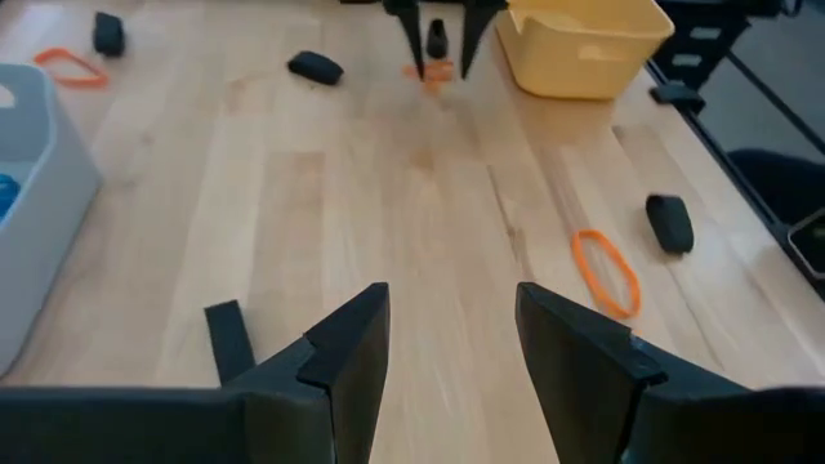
Projected onto the approach axis, the distance from the fingertips to the grey basket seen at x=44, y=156 comes to 15.4cm.
The gripper is lined up with the grey basket once it moves 23.6cm left and 1.5cm up.
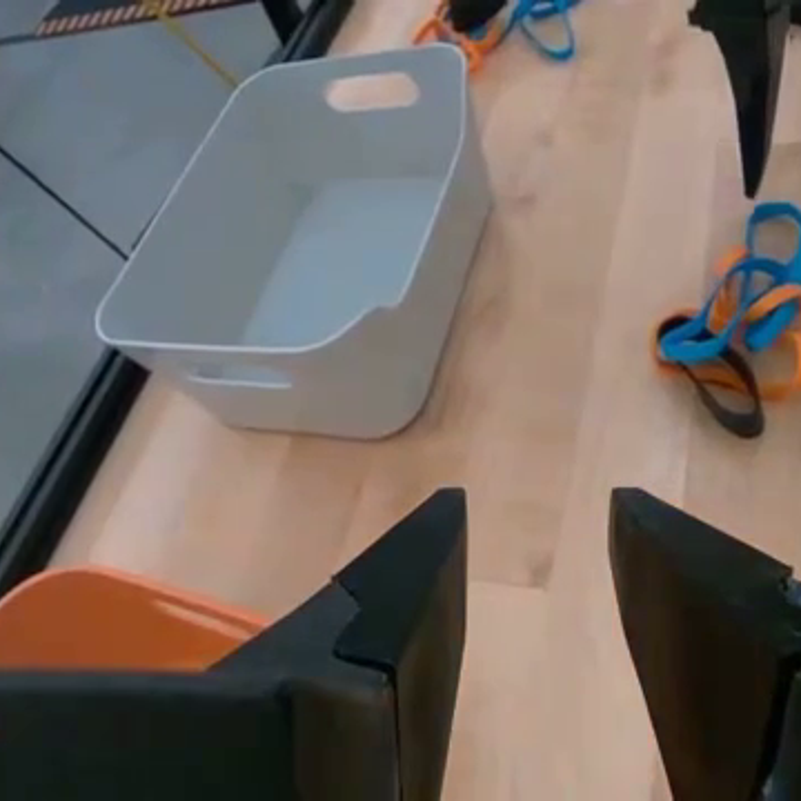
Projected onto the approach axis, the distance from the fingertips to the orange basket seen at x=85, y=619 comes to 12.3cm.
The gripper is lined up with the orange basket seen at x=85, y=619 once it moves 15.4cm left and 10.7cm down.
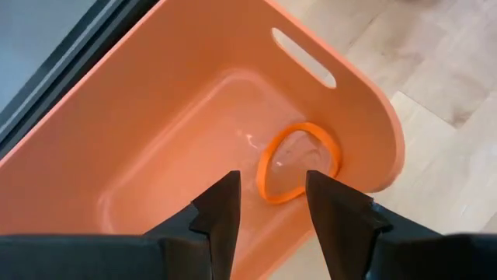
Projected onto the approach axis, the distance from the fingertips to the orange basket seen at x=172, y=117 comes to 9.8cm.
The gripper is lined up with the orange basket once it moves 7.3cm left and 0.6cm up.
